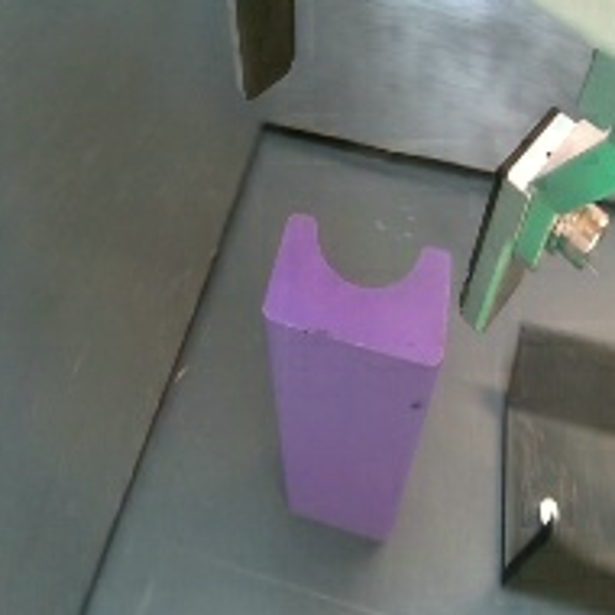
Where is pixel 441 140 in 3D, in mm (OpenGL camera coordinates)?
(105, 98, -386)

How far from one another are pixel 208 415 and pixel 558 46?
31.8cm

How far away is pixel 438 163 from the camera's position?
0.39 m

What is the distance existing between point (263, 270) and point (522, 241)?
0.27 m

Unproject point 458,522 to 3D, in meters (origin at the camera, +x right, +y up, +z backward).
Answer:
(0.085, -0.090, -0.285)

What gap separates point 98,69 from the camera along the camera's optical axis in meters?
0.31

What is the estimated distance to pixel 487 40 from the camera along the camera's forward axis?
37.0 centimetres

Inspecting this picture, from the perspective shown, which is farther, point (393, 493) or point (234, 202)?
point (234, 202)

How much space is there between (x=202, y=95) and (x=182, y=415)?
0.575 ft

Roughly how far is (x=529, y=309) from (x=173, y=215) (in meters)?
0.25

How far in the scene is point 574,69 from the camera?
36.1 centimetres

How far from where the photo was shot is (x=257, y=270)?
0.36m

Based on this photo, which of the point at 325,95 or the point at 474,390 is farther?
the point at 325,95

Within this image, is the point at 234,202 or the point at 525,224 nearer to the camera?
the point at 525,224

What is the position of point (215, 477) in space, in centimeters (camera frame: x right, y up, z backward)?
(-5.3, -7.3, -29.9)

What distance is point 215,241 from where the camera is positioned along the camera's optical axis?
1.183 feet

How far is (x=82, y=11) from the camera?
310 millimetres

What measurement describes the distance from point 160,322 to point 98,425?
0.06 metres

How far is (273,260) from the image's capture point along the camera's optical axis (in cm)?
36.4

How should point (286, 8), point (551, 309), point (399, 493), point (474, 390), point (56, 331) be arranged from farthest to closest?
point (551, 309) > point (474, 390) > point (56, 331) > point (399, 493) > point (286, 8)

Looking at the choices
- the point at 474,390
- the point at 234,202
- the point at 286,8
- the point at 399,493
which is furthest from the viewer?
the point at 234,202

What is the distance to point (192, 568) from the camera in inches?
10.99

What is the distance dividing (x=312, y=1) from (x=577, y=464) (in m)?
0.31
